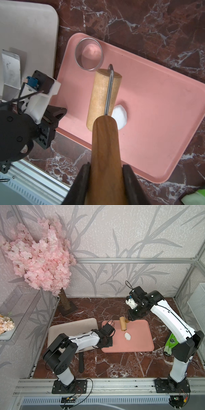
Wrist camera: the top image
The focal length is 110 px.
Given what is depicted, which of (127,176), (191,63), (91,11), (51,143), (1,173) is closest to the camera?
(127,176)

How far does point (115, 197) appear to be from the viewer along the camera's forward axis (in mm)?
65

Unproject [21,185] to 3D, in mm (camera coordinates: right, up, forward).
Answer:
(-287, -274, 414)

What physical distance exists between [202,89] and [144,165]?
235mm

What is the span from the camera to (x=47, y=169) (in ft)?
1.282

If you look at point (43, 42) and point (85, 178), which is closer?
point (85, 178)

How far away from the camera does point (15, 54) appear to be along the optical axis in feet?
1.117

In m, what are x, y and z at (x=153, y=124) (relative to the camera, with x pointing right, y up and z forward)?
(0.135, -0.054, 0.304)

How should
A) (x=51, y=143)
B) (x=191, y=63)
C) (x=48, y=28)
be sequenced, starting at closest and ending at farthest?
(x=191, y=63)
(x=48, y=28)
(x=51, y=143)

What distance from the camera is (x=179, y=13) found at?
265 mm

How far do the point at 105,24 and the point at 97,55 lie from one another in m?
0.076

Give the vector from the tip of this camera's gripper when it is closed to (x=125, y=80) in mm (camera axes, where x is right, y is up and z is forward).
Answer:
(57, 107, 209)

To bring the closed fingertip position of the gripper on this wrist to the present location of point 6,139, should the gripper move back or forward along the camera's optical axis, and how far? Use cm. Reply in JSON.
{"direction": "forward", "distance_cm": 5.2}

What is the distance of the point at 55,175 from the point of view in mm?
387

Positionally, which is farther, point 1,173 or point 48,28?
point 1,173

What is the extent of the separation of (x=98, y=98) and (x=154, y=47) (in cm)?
22.0

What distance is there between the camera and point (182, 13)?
263 mm

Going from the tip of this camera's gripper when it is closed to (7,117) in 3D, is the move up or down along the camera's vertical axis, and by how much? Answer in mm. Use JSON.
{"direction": "up", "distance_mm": 33}

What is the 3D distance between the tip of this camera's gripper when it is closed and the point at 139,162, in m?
0.272

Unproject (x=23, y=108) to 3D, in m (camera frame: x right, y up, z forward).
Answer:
(-0.164, -0.011, 0.243)

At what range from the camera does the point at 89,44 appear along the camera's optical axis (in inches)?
12.28

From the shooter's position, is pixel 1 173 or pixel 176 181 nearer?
pixel 176 181

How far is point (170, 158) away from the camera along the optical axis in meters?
0.305

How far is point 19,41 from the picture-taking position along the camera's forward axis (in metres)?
0.351

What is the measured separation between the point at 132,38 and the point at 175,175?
36.1cm

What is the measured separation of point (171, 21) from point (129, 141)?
0.981ft
